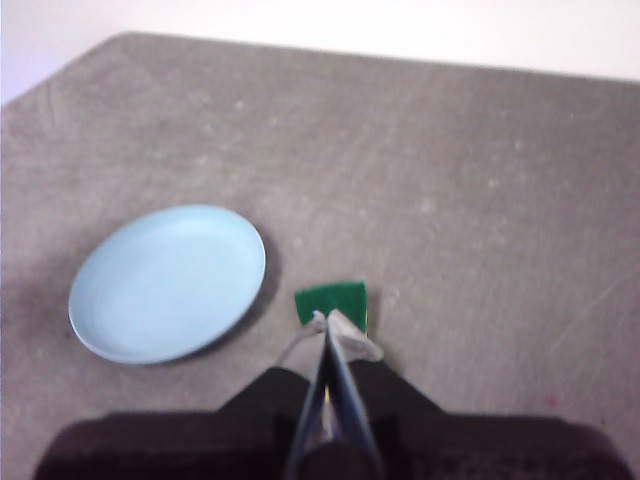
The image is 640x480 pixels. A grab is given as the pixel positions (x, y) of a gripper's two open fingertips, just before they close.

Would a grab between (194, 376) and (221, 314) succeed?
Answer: No

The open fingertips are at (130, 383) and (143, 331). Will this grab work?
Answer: Yes

